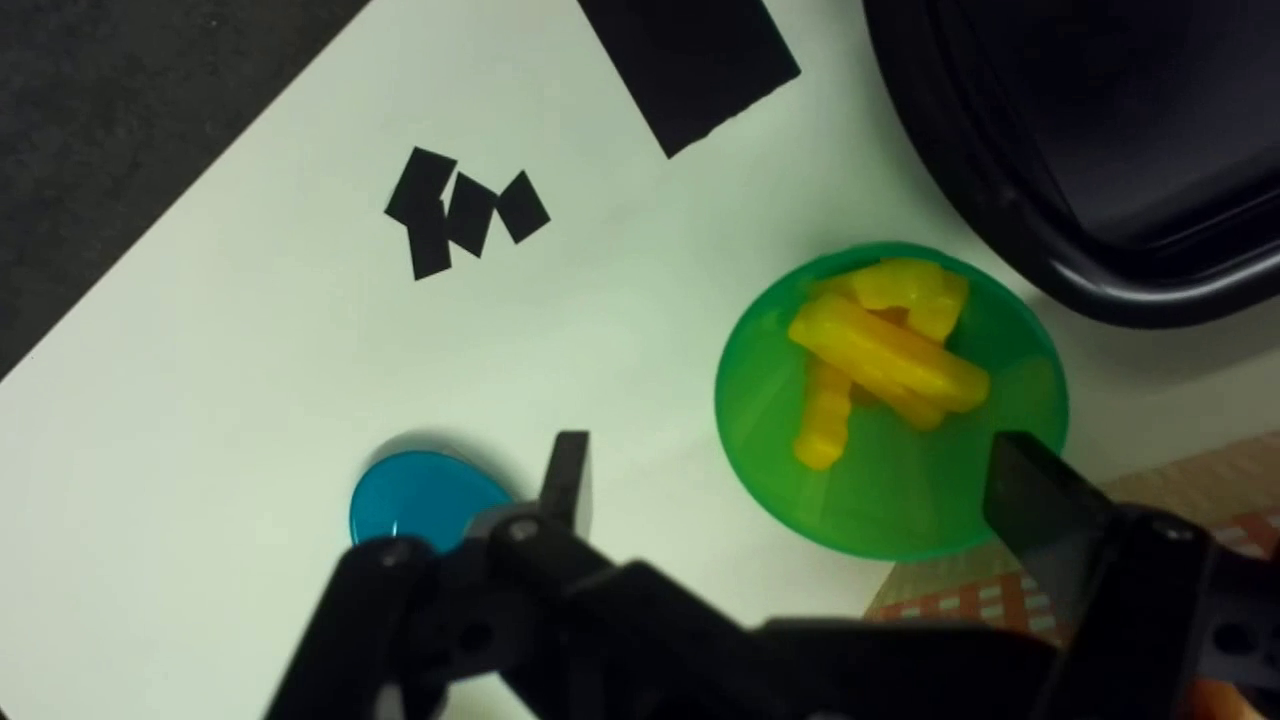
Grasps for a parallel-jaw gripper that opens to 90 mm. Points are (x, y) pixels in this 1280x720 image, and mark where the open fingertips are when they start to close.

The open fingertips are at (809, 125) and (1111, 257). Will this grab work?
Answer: No

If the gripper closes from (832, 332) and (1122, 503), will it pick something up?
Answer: No

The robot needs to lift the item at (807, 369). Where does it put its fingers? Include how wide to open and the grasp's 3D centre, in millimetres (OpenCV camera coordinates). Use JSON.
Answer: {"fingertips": [[729, 300], [989, 423]], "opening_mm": 86, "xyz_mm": [65, 0, 225]}

